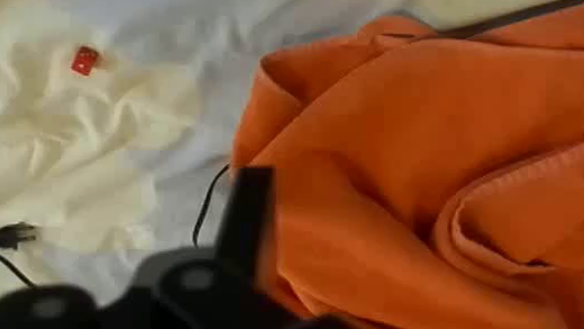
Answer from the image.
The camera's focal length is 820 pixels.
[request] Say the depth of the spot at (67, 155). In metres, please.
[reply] 0.739
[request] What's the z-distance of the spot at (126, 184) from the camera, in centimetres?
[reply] 75.2
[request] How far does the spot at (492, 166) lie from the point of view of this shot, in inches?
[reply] 25.3
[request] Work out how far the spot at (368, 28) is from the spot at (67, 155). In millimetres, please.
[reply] 297
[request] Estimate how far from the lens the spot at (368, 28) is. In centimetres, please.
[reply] 62.1
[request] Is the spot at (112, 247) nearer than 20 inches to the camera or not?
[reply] no
